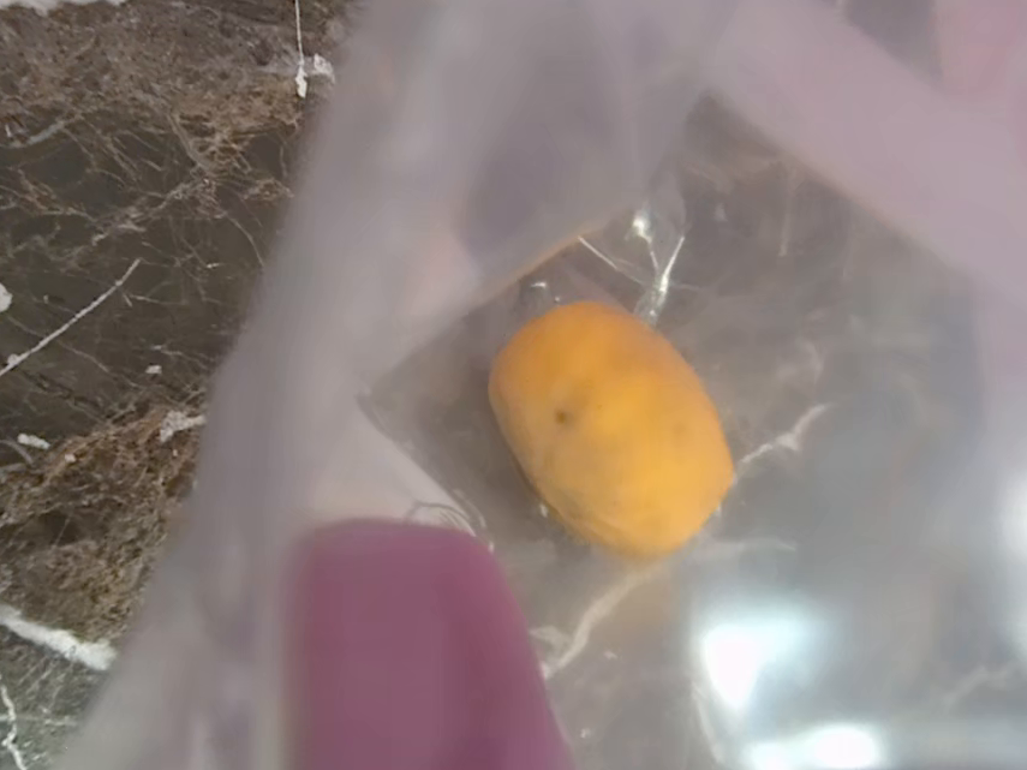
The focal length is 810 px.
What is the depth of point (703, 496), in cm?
26.0
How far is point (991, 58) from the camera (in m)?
0.51
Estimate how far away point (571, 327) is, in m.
0.26
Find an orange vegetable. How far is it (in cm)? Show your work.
Pixel: (601, 401)
Edge pixels: (543, 315), (684, 541)
Span in the image = √((684 - 543)² + (541 - 315)²) = 266 px
Physical span ≈ 8.1 cm
Depth = focal length · physical span / span in the image = 810 · 8.1 / 266 = 24.7 cm
